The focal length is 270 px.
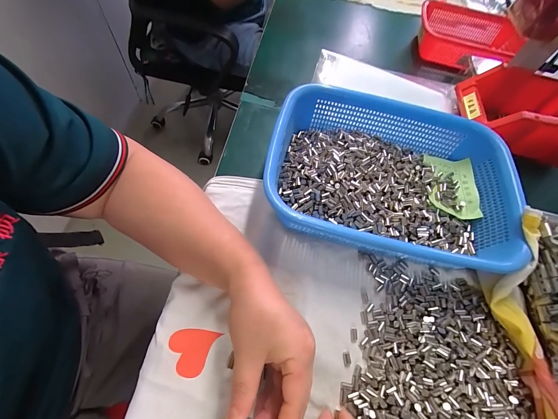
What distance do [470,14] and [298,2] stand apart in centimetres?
40.0

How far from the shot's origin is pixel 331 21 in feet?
2.183

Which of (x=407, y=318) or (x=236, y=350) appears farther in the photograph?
(x=407, y=318)

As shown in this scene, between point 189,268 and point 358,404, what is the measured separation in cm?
20.6

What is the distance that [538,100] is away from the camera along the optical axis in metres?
0.434

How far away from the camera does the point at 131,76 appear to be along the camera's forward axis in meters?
1.230

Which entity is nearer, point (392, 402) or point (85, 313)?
point (392, 402)

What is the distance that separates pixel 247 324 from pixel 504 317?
26.1cm

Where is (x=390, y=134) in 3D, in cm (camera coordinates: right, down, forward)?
(16.1, -10.8, 38.5)

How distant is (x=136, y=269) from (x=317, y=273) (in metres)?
0.306

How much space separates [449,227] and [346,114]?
199 millimetres

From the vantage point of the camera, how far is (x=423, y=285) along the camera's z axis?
1.018 feet

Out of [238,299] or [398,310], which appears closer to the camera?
[238,299]

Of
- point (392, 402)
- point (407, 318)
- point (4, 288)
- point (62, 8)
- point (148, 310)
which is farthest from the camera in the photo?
point (62, 8)

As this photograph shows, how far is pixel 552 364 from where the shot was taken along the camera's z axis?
0.784 ft

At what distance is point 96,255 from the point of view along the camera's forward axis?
446 mm

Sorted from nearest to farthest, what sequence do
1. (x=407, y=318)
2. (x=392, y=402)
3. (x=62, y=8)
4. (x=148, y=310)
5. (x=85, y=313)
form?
(x=392, y=402) < (x=407, y=318) < (x=85, y=313) < (x=148, y=310) < (x=62, y=8)

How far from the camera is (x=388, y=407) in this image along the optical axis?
0.802ft

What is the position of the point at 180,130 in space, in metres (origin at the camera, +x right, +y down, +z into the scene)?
(-0.508, -0.411, 1.381)

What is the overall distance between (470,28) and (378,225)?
0.645 metres

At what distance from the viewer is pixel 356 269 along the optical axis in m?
0.313

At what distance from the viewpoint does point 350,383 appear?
25.7cm

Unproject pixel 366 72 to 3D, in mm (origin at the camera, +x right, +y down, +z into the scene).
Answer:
(147, -230, 447)
